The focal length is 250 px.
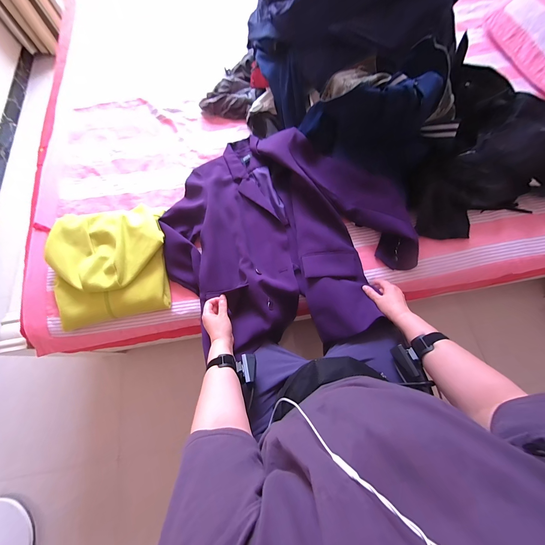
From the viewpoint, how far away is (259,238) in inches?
28.90

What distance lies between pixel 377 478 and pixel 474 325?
50.03 inches

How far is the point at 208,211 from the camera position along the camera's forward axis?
0.73 meters

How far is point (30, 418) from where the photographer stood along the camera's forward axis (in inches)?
45.33

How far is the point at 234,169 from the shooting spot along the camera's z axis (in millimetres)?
810

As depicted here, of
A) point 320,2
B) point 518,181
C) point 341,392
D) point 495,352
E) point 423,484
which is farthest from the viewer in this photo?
point 495,352

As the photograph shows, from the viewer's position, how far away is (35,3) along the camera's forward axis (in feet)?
4.48

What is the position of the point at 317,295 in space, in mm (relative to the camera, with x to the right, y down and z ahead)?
(122, 61, 663)

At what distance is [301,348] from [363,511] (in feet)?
5.25

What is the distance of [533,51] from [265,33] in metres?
0.94

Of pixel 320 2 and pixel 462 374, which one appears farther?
pixel 320 2

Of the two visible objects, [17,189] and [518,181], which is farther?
[17,189]

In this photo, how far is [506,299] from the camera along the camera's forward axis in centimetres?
107.5

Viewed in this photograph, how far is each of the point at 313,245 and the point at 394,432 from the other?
1.724 feet

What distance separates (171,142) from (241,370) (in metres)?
0.81

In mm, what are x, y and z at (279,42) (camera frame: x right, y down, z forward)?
(20, -677, 723)

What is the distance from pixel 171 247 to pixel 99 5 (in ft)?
4.10

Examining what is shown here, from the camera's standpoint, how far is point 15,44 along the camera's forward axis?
1531mm

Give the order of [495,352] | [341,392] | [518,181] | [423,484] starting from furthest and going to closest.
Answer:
1. [495,352]
2. [518,181]
3. [341,392]
4. [423,484]

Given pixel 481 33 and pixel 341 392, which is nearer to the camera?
pixel 341 392

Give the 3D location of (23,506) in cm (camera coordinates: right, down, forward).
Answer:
(-93.7, 88.2, 92.7)

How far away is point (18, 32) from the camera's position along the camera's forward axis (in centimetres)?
151.2

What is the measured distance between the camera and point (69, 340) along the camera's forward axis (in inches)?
27.40
